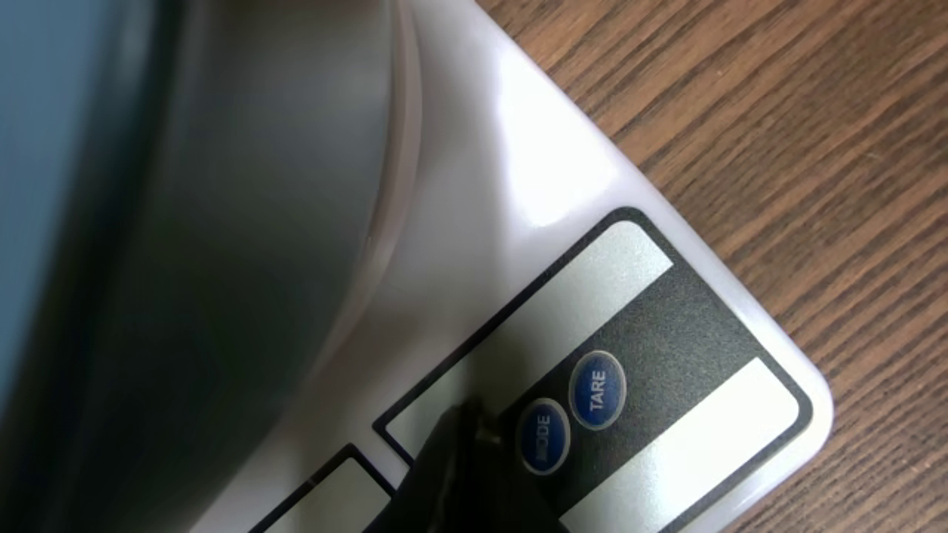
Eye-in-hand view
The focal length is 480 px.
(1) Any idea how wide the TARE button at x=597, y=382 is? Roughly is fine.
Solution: 1 cm.
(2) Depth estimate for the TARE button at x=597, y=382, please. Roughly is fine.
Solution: 9 cm.
